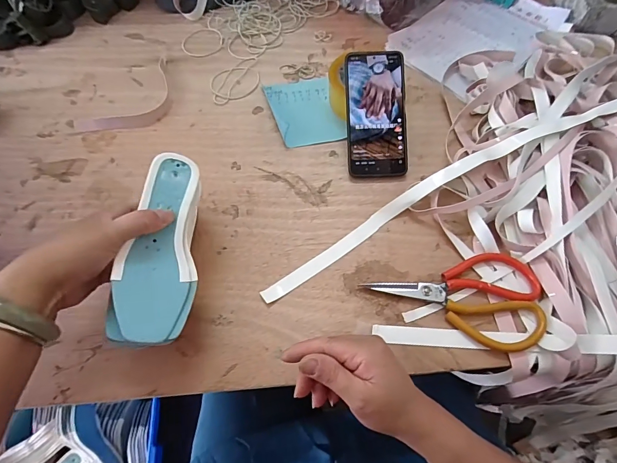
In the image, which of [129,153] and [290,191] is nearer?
[290,191]

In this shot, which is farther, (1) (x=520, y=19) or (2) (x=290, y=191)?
(1) (x=520, y=19)

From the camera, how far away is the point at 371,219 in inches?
17.12

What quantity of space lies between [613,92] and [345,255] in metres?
0.428

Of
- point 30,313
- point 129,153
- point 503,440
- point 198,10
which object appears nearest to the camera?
point 30,313

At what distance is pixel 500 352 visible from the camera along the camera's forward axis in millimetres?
352

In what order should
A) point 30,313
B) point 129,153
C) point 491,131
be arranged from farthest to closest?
point 129,153
point 491,131
point 30,313

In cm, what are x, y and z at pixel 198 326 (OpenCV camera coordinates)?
(-11.7, 10.3, 39.6)

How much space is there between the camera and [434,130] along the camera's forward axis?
497 millimetres

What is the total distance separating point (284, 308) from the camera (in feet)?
1.310

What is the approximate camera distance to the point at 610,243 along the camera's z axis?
1.244ft

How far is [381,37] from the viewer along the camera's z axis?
600 mm

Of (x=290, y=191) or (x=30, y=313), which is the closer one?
(x=30, y=313)

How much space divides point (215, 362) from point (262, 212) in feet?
0.602

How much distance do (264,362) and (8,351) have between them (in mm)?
203

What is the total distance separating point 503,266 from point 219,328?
32.7 centimetres

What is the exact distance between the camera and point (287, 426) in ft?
1.528

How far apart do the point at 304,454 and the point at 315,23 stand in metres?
0.672

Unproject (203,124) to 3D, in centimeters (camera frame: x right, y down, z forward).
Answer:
(-15.3, -15.9, 54.2)

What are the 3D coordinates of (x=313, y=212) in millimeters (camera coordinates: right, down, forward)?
(8, -24, 455)

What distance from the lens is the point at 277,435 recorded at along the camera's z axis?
18.18 inches

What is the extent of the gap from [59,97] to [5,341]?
1.483ft

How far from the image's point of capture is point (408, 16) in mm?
588
